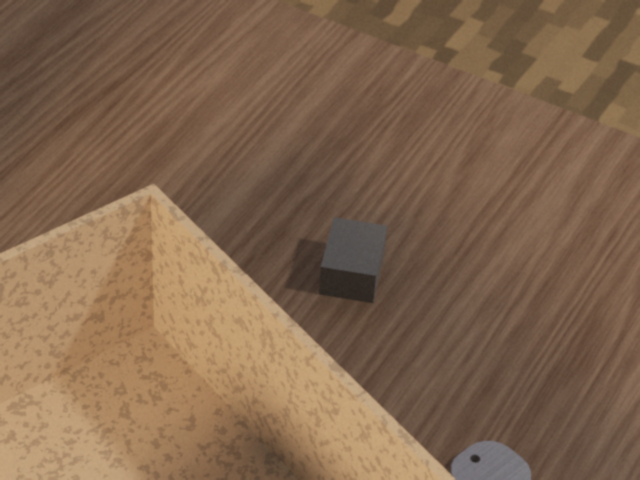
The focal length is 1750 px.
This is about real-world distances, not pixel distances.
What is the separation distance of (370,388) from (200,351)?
69 millimetres

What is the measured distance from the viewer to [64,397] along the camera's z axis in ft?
2.216

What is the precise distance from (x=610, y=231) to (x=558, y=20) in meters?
1.411

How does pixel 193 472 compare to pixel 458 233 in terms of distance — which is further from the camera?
pixel 458 233

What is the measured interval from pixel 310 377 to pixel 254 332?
0.033 m

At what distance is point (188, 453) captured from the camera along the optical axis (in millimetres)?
658

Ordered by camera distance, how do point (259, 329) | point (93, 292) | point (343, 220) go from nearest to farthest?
point (259, 329)
point (93, 292)
point (343, 220)

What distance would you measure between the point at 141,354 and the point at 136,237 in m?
0.054

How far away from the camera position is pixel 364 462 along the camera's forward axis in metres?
0.602

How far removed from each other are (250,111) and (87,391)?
7.35 inches

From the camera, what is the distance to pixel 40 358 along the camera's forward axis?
67.1 centimetres

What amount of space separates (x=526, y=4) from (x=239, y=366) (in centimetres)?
157.0

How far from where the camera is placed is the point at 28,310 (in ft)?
2.132

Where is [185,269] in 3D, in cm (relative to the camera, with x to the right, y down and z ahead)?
(-5.0, 1.1, 65.8)

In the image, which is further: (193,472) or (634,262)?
(634,262)

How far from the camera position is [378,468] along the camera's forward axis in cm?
59.5

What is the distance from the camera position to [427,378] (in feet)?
2.282

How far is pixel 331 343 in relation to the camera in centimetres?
70.7

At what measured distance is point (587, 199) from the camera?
77.8 centimetres

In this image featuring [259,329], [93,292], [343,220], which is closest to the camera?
[259,329]

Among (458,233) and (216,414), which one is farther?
(458,233)

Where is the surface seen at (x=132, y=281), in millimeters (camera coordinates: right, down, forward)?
(-73, 16, 679)

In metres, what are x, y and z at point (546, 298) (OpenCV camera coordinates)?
(0.094, 0.024, 0.731)
